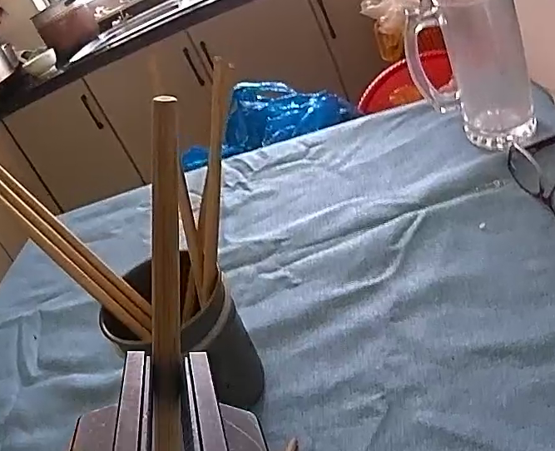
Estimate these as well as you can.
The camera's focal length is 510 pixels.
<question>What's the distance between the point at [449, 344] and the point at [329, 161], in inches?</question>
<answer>11.3</answer>
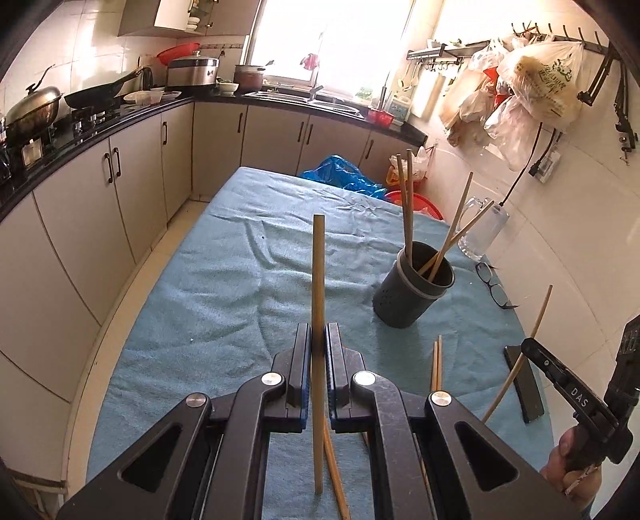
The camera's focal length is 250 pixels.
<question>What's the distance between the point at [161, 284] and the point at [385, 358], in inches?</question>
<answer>12.1</answer>
